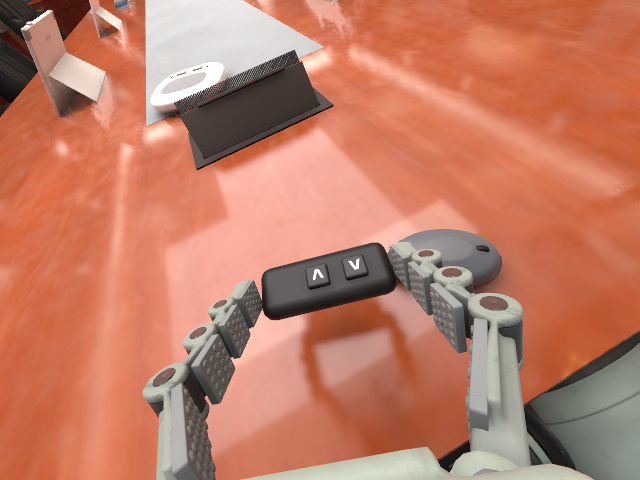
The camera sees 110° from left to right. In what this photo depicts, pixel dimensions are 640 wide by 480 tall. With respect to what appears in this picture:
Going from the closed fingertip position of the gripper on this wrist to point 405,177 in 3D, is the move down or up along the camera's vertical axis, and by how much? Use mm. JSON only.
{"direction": "up", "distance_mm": 108}

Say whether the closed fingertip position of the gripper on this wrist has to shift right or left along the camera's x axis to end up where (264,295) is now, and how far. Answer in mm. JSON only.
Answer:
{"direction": "left", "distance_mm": 41}

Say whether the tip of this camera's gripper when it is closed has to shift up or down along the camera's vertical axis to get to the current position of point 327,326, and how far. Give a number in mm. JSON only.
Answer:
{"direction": "down", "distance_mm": 53}

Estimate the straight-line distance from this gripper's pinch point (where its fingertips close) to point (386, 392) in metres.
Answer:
0.107

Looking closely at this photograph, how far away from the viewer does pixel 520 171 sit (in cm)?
25.8

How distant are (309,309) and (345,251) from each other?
4.7cm

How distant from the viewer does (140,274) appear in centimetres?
29.0

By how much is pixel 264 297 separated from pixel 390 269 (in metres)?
0.088

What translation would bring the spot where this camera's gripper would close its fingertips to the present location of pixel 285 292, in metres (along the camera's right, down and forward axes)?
(-0.026, 0.008, 0.007)

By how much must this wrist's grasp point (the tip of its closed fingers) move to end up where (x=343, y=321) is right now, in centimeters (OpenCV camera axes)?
(1.9, 4.8, 6.4)

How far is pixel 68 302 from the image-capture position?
28.9 cm

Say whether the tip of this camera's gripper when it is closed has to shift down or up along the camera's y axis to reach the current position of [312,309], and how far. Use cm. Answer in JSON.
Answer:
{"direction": "down", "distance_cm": 1.9}

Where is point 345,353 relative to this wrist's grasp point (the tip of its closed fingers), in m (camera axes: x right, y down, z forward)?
(0.019, 0.070, 0.049)

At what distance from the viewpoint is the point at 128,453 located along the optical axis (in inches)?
7.44

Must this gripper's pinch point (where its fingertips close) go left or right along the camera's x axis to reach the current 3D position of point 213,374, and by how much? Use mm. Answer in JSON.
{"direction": "left", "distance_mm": 48}

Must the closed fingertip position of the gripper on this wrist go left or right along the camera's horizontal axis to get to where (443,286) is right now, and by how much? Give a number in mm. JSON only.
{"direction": "right", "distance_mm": 50}

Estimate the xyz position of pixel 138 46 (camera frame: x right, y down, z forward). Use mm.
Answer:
(-766, -817, 954)

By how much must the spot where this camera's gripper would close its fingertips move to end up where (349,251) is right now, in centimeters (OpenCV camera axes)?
(1.8, -2.0, 1.5)

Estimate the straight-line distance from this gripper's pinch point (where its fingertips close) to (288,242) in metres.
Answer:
0.132

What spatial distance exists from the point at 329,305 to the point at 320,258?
0.033m
